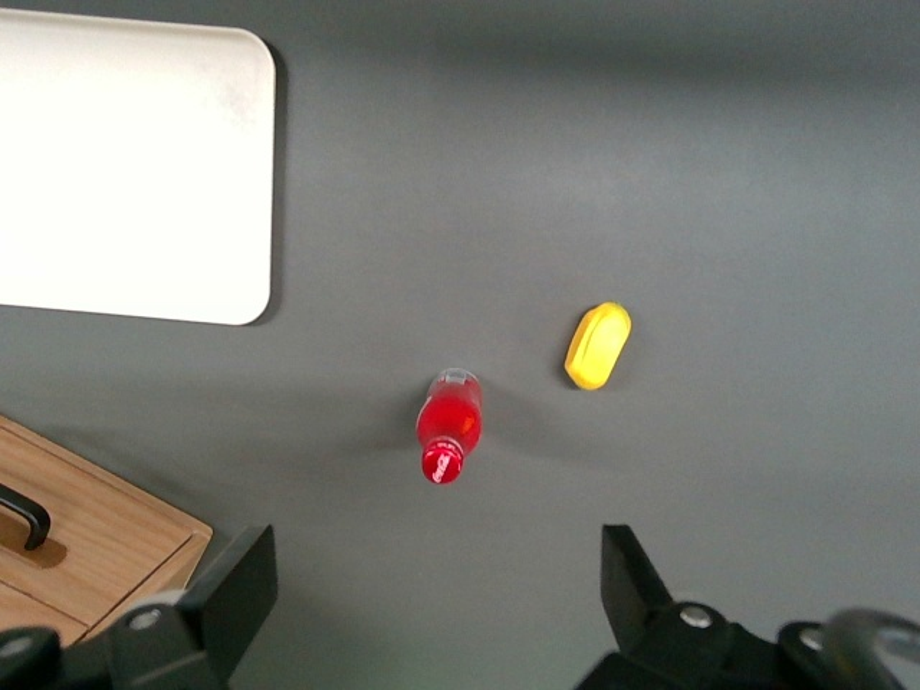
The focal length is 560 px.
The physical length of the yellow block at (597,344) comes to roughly 3.2 inches.
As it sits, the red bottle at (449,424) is 7.3 inches tall.
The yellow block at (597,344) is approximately 1.7 inches in width.
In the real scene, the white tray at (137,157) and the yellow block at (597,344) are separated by 18.1 inches, point to point.
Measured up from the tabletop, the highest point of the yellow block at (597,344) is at 1.8 inches.
